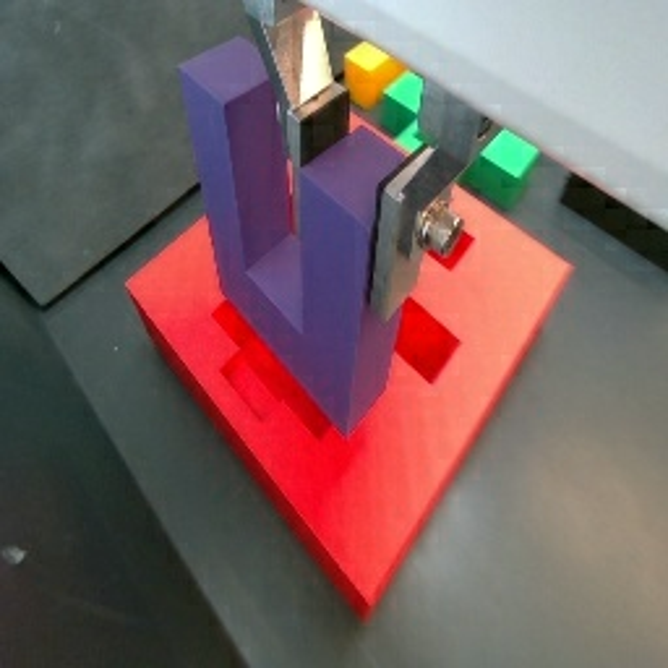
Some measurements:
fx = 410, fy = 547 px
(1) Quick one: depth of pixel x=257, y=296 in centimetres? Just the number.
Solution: 20.8
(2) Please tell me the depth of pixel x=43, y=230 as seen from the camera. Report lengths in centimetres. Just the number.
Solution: 34.6
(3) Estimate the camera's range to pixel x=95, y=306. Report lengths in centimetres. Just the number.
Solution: 35.3
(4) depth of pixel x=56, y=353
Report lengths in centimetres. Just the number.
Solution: 32.5
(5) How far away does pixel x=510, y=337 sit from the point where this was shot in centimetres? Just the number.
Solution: 26.7
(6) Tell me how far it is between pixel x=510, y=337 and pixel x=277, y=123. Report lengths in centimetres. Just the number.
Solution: 18.2
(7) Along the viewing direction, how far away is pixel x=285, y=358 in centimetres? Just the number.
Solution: 21.3
